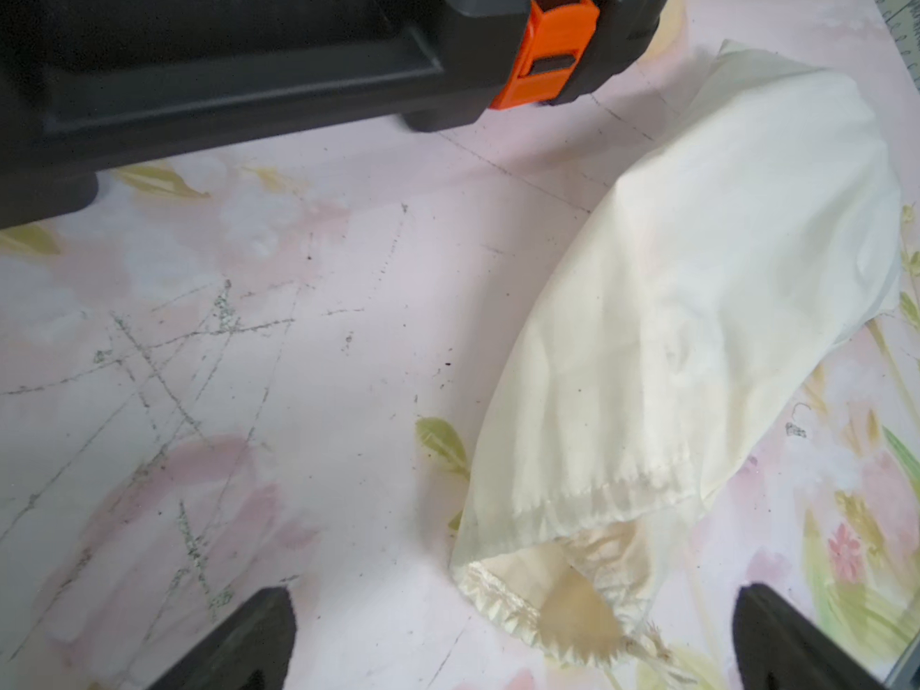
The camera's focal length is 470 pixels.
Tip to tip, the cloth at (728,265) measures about 31.0 cm.
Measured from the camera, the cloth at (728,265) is 20.4 cm away.
